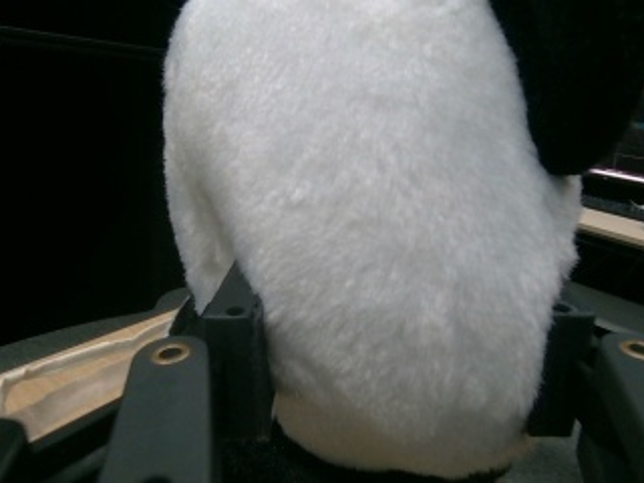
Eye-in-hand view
How far do you reckon point (383, 27) is from point (93, 51)? Use cm. Answer in a sentence.
A string stretched from point (383, 27) to point (93, 51) would measure 127.9 centimeters.

how far point (369, 327) from point (135, 280)
Use cm. Answer in a sentence.
The 3D distance between point (369, 327) and point (135, 280) comes to 153.9 centimeters.

With point (512, 272) as zero, what's the depth of point (93, 51)? Use cm. Answer in a sentence.
The camera's distance to point (93, 51) is greater than its distance to point (512, 272) by 104.8 centimeters.

What's the distance to point (300, 353) from the camera position? Use cm. Answer in a sentence.
The distance between the lens and point (300, 353) is 7.0 centimeters.

farther from camera: point (383, 27) or point (135, 280)? Answer in a sentence.
Of point (383, 27) and point (135, 280), the one farther from the camera is point (135, 280).

At what distance from the camera does point (248, 69) appear? Use cm. Answer in a sentence.
Along the camera's viewing axis, point (248, 69) is 7.1 centimeters out.

